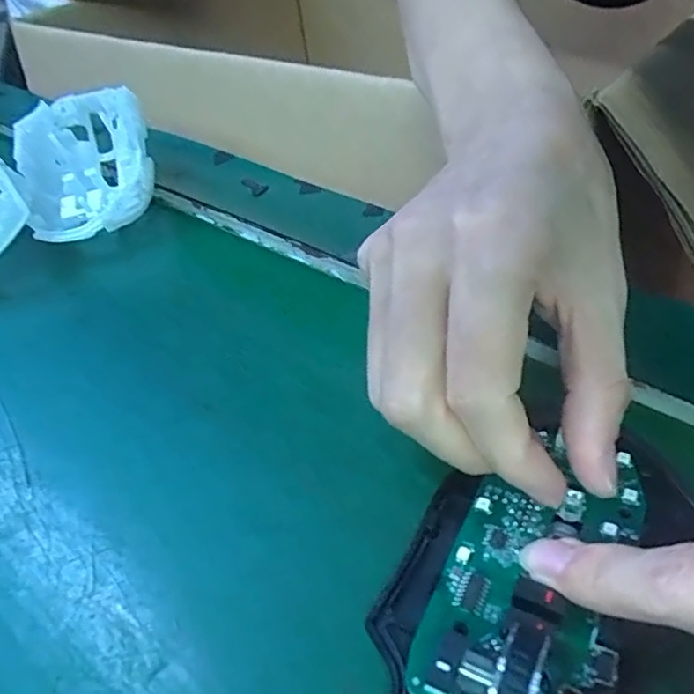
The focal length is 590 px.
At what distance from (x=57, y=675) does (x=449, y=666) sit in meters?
0.38

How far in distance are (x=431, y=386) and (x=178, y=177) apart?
25.1 cm

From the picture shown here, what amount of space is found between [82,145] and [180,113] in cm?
7.2

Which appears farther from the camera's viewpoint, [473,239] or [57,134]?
[57,134]

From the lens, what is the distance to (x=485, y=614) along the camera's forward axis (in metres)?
0.14

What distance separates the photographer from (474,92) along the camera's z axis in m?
0.21

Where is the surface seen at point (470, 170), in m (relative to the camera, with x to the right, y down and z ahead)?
(0.035, -0.049, 0.166)

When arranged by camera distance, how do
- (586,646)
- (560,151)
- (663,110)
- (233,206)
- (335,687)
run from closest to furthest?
(586,646), (560,151), (663,110), (233,206), (335,687)

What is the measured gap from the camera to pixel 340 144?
0.33 meters

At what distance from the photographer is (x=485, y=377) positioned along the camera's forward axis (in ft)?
0.47

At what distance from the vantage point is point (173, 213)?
0.34 m

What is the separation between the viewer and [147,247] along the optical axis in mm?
318

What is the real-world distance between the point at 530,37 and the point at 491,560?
177 mm

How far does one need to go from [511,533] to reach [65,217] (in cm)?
26.7

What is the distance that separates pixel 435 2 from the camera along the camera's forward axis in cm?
25.5

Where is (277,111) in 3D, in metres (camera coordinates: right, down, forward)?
(-0.039, -0.136, 0.351)

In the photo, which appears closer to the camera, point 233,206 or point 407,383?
point 407,383

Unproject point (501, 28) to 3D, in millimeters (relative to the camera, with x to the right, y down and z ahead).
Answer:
(58, -118, 222)

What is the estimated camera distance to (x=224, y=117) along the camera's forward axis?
1.230ft

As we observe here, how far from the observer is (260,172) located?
0.36 m

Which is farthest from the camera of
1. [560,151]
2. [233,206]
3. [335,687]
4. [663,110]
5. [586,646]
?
[335,687]

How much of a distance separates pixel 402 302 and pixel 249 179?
223 mm

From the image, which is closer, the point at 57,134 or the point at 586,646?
the point at 586,646
